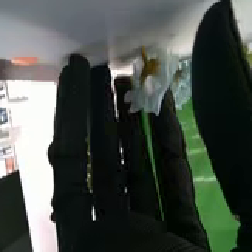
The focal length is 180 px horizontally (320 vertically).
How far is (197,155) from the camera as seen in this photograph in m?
1.294

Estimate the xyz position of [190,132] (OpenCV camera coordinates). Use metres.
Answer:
(0.489, 0.027, 1.298)

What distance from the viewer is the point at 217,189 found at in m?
1.266

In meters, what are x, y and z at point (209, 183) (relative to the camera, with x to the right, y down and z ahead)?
(0.626, 0.242, 1.280)

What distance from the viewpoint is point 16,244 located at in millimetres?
685

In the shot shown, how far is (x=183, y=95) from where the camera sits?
0.208 metres

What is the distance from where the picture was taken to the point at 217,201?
1.271m

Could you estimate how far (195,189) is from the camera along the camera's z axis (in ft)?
4.306

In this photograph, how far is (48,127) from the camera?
298.5 cm

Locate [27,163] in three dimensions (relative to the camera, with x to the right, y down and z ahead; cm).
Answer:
(-177.5, 37.8, 317.0)

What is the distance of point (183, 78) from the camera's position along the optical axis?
0.204 m

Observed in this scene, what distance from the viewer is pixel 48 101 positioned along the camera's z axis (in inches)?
116.34
